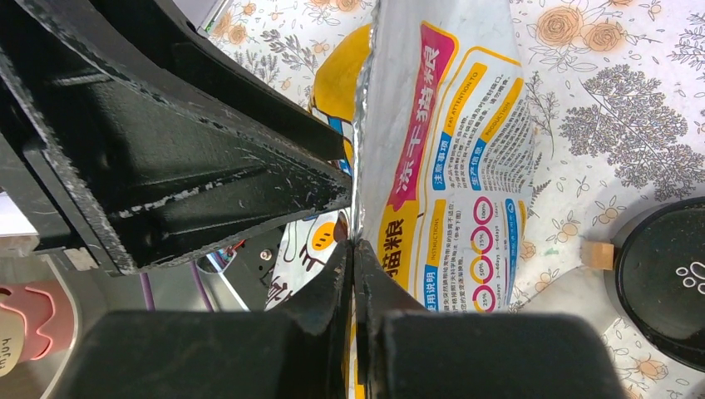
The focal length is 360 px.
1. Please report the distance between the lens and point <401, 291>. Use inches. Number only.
3.6
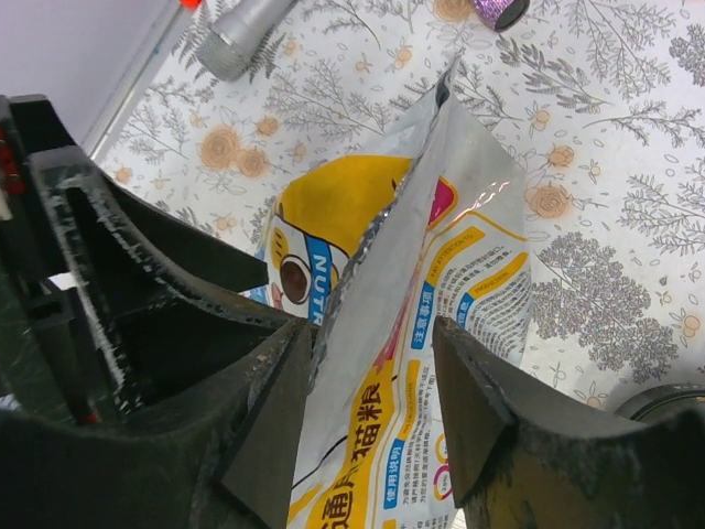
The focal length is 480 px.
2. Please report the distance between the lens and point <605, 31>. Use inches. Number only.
15.4
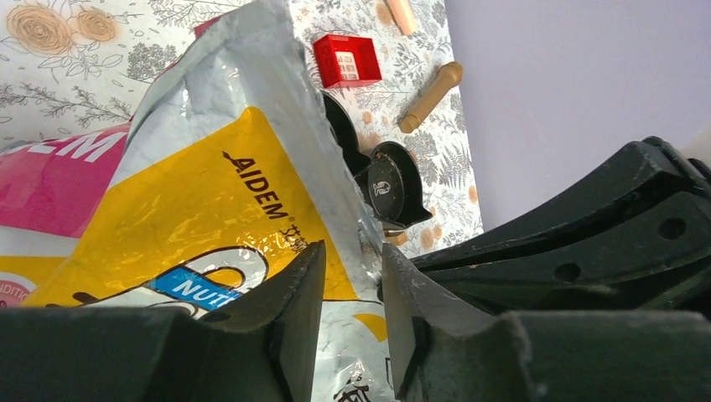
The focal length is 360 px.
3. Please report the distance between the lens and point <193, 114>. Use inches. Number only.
5.0
